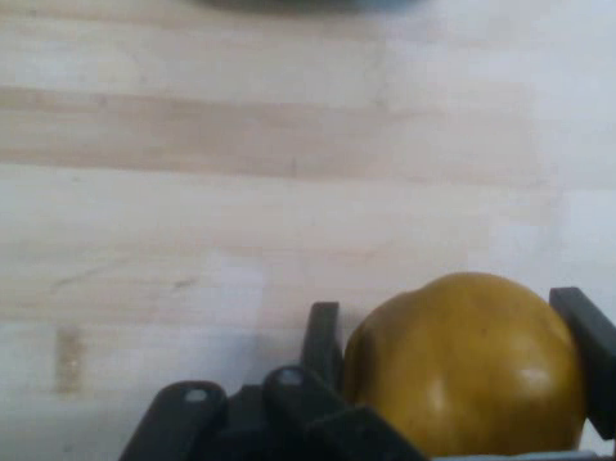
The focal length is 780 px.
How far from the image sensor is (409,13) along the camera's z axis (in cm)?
25.7

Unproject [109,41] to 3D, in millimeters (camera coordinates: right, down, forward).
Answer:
(-63, -60, 245)

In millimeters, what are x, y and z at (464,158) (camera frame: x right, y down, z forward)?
(51, -23, 253)

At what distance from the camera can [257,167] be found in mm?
245

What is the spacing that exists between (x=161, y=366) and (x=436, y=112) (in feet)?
0.389

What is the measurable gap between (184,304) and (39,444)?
0.186ft

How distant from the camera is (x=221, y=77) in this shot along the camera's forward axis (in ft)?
0.810

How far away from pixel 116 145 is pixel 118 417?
82 mm

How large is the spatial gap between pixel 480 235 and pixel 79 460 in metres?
0.139

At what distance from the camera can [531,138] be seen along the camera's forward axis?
0.256m

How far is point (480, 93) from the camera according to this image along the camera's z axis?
0.256 metres

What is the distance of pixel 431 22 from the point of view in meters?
0.257

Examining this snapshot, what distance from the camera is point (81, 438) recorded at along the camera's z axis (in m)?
0.230

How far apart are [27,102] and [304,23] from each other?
0.090 metres

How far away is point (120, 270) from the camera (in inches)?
9.31

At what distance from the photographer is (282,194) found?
0.245 m

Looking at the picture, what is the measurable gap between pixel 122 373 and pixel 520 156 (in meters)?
0.143

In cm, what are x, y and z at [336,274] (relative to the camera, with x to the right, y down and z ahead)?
(0.9, 1.4, 24.3)
